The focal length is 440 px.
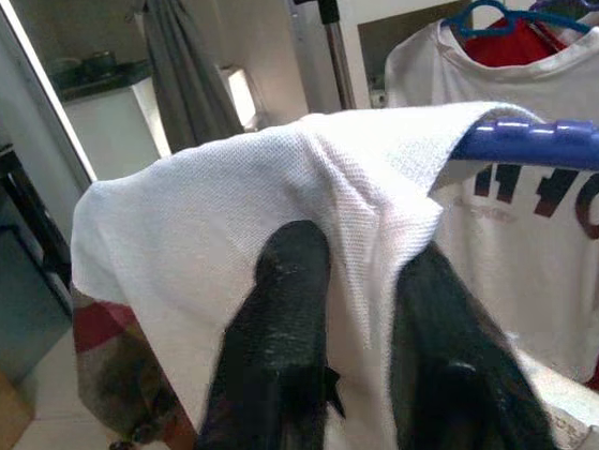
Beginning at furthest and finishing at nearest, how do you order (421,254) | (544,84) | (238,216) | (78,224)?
(544,84)
(78,224)
(238,216)
(421,254)

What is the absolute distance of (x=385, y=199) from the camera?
0.082m

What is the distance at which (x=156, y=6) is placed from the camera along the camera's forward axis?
1.041m

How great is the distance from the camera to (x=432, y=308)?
0.210ft

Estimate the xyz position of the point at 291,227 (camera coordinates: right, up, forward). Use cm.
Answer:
(-0.2, 0.0, 8.9)

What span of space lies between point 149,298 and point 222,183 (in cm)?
5.4

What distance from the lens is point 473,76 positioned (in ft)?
1.625

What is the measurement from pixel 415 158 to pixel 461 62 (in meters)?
0.478

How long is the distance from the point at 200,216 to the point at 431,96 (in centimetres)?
51.7

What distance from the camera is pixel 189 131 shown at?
3.918 ft

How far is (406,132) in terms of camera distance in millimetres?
95

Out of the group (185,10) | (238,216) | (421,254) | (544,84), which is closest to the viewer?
(421,254)

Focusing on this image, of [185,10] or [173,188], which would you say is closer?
[173,188]

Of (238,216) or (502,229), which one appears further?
(502,229)

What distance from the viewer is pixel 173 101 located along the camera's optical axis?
1152 mm

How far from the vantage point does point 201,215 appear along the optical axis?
119 mm

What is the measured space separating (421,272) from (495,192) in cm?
50.4

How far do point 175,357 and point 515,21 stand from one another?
503mm

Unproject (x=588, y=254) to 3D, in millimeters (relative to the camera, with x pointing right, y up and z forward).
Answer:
(317, -32, 464)

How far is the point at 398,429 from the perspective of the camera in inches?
2.71

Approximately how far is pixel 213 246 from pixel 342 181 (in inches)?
1.82

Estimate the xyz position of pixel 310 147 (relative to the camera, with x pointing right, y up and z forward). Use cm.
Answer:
(0.2, 1.7, 9.6)

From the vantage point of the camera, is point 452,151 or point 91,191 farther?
point 91,191
